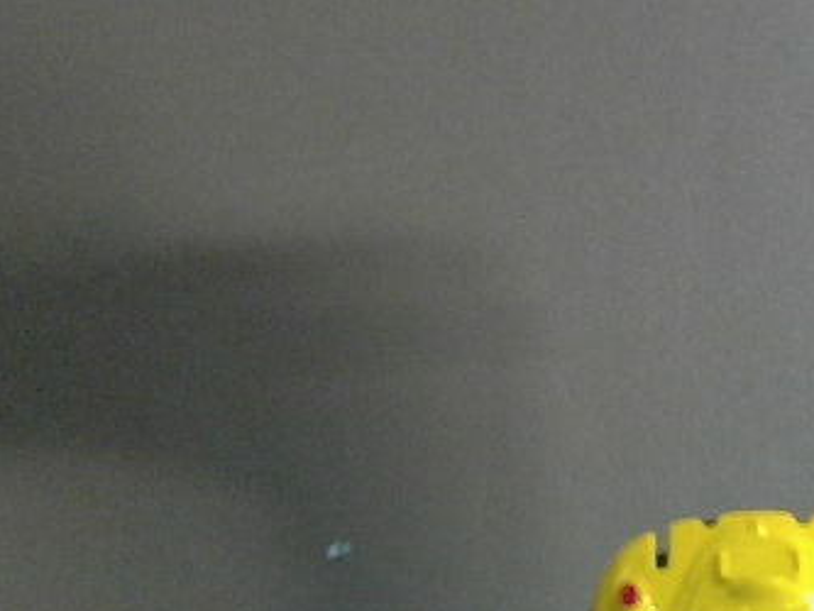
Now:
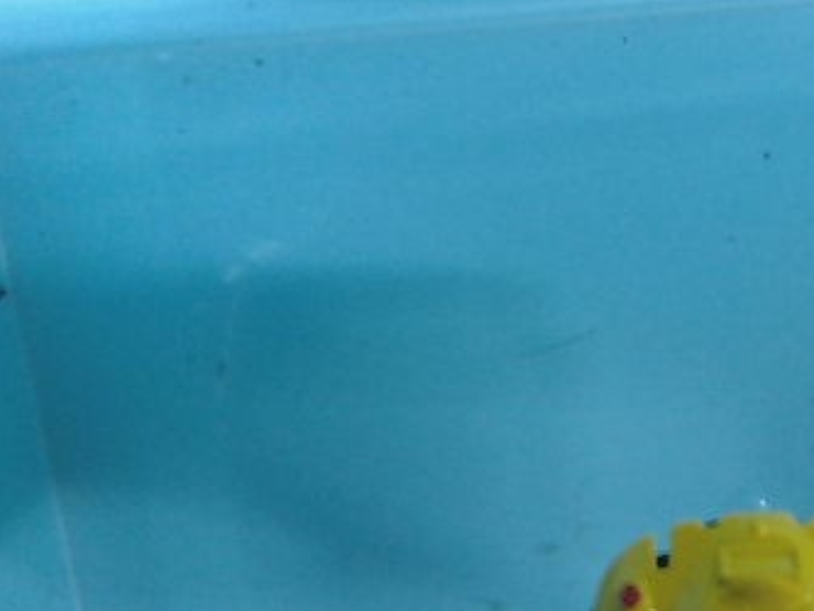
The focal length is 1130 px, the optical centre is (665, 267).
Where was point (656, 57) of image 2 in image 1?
out of view
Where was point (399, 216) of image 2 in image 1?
out of view
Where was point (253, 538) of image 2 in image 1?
out of view
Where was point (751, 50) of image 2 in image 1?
out of view
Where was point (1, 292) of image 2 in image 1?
out of view
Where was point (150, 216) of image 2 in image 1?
out of view
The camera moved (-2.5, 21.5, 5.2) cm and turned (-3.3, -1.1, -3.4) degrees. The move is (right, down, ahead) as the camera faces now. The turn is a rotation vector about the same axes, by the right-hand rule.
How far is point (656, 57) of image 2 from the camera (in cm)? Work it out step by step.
In image 1: out of view, so can't triangulate
Depth by eye ≈ 22.9 cm
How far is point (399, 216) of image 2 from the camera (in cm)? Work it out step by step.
In image 1: out of view, so can't triangulate
Depth by eye ≈ 23.5 cm
